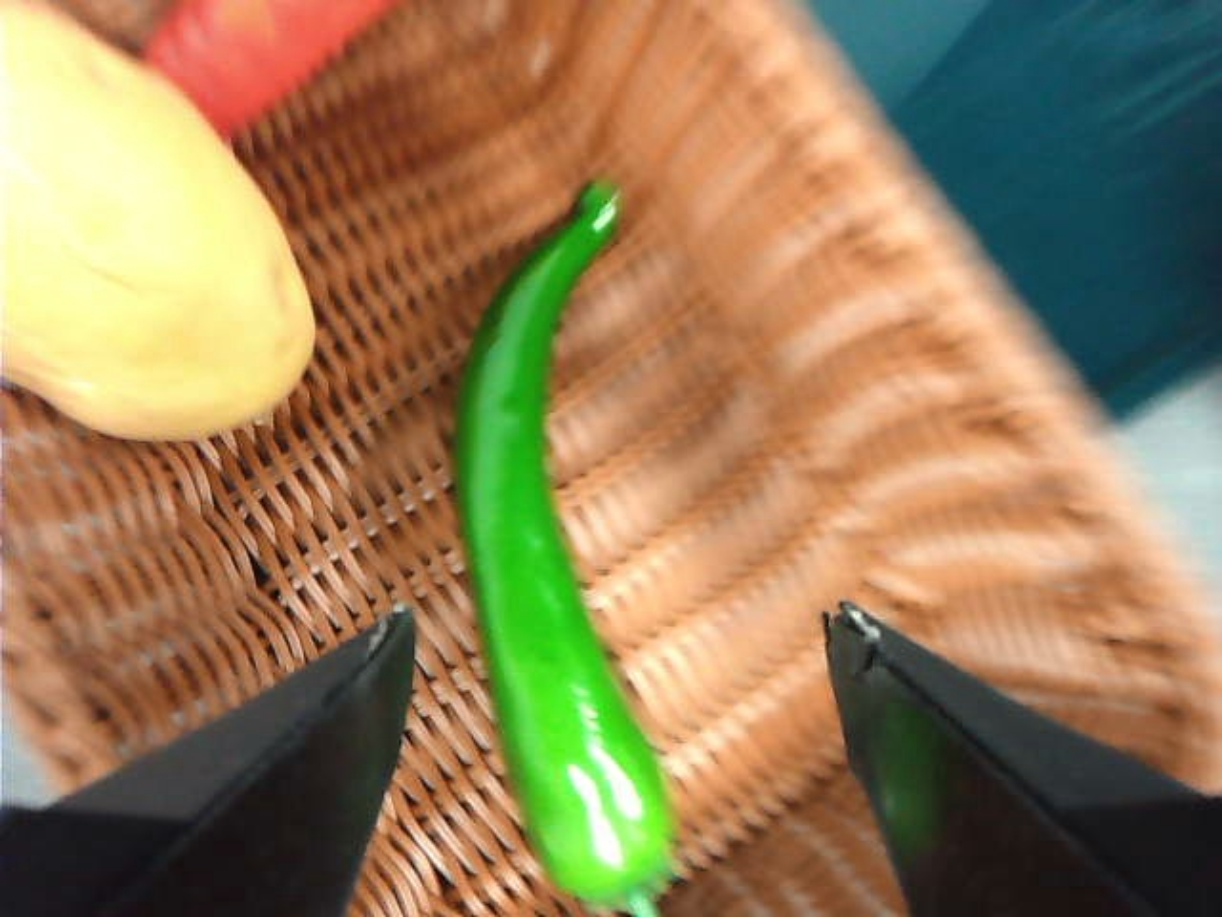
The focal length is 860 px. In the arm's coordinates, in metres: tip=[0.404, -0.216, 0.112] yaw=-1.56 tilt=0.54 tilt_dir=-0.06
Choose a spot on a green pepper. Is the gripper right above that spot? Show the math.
Green pepper: pixel (535, 574)
Where the gripper would land: (612, 629)
Error right in the image ≈ -0.017 m
Error up in the image ≈ 0.012 m
Image right, in the arm's axes = (cos(yaw), sin(yaw)) = (cos(-1.56), sin(-1.56)) = (0.011, -1.000)
Image up, in the arm's axes = (-sin(yaw), cos(yaw)) = (1.000, 0.011)
Move = error right × image right + error up × image up = -0.017 × (0.011, -1.000) + 0.012 × (1.000, 0.011) = (0.012, 0.017) m
Target = tip + move = (0.404, -0.216) + (0.012, 0.017) = (0.416, -0.199) m
Distance to move = √(0.012² + 0.017²) = 0.021 m
Lined up (within 0.02 m)? 0.021 ≥ 0.02, so no
